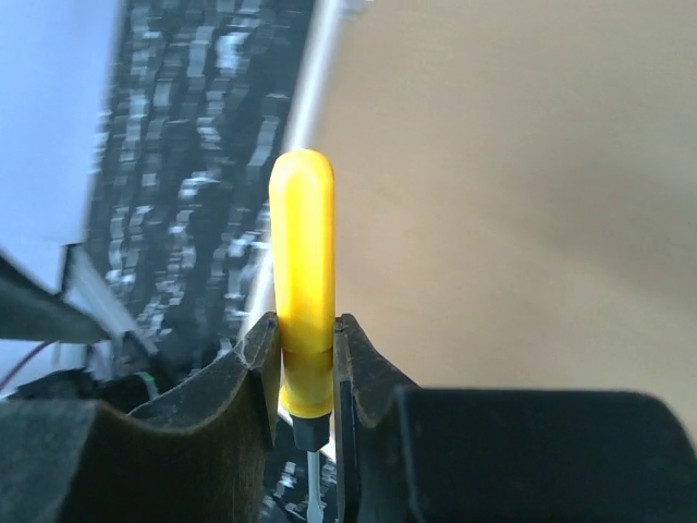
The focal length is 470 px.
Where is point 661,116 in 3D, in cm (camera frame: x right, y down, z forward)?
(15.3, -7.1, 23.5)

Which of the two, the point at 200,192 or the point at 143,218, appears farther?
the point at 143,218

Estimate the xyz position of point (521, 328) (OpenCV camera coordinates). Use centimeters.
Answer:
(10.1, 3.9, 28.0)

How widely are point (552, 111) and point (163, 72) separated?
0.451 metres

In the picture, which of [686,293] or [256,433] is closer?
[256,433]

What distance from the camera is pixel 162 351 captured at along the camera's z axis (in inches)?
22.38

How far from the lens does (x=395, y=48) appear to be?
1.097 ft

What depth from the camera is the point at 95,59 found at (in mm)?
623

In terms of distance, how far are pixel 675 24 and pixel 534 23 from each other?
7.0 cm

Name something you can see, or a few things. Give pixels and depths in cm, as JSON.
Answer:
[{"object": "yellow-handled screwdriver", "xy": [303, 251], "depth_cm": 12.2}]

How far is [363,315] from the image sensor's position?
0.355 meters

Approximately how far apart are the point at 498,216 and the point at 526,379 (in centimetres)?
9.8

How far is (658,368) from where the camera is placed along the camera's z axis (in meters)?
0.238

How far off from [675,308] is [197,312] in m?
0.432

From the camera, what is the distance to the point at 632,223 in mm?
243

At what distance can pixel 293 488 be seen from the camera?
1.395 ft

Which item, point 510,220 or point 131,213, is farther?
point 131,213

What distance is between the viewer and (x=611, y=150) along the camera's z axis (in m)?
0.248
